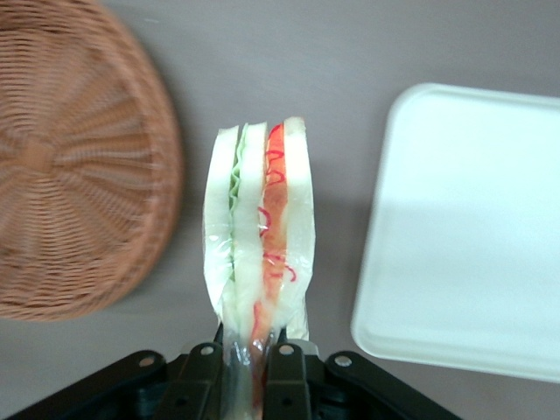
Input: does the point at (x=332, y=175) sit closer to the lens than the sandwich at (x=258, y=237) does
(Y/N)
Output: N
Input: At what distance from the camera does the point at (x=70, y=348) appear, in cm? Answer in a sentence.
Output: The point at (x=70, y=348) lies at roughly 37.6 cm from the camera.
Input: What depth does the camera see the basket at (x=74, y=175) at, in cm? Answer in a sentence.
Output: Seen from the camera, the basket at (x=74, y=175) lies at a depth of 31.6 cm.
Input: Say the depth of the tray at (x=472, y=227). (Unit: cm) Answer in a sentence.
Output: The depth of the tray at (x=472, y=227) is 32.1 cm.
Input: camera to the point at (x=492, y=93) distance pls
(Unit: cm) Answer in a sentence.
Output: The point at (x=492, y=93) lies at roughly 29.4 cm from the camera.
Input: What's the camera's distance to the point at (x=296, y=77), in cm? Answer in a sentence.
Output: The image puts the point at (x=296, y=77) at a depth of 30.1 cm.
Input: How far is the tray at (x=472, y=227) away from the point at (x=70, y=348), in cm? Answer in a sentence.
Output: Between the tray at (x=472, y=227) and the point at (x=70, y=348), the distance is 44.3 cm.
